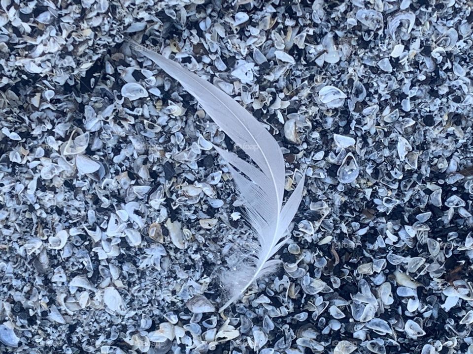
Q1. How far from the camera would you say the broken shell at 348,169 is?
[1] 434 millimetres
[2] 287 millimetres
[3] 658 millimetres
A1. 2

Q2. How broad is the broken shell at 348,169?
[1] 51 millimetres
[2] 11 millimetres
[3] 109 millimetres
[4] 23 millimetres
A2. 2

